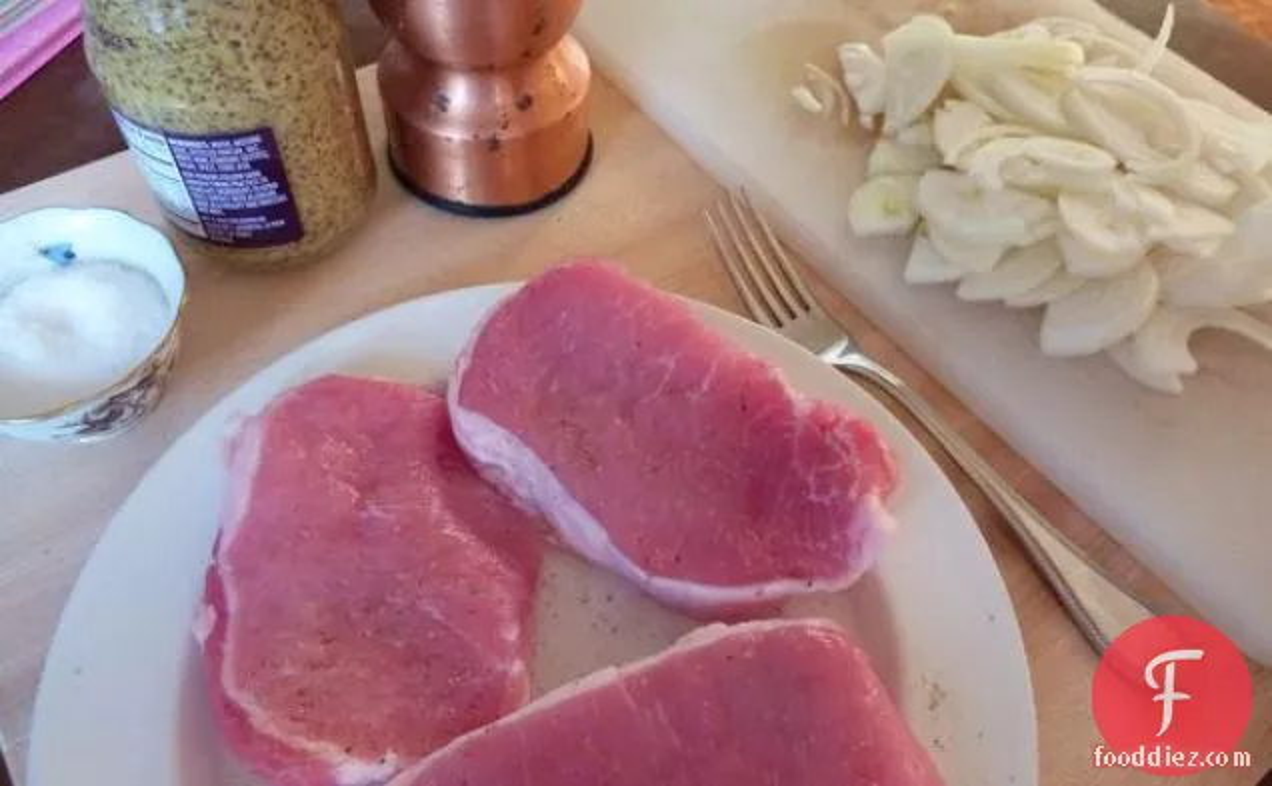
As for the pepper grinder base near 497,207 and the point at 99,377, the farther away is the pepper grinder base near 497,207.
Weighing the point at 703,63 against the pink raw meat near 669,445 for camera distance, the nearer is the pink raw meat near 669,445.
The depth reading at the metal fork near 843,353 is 0.490 m.
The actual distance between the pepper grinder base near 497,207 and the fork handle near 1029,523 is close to 0.184 m.
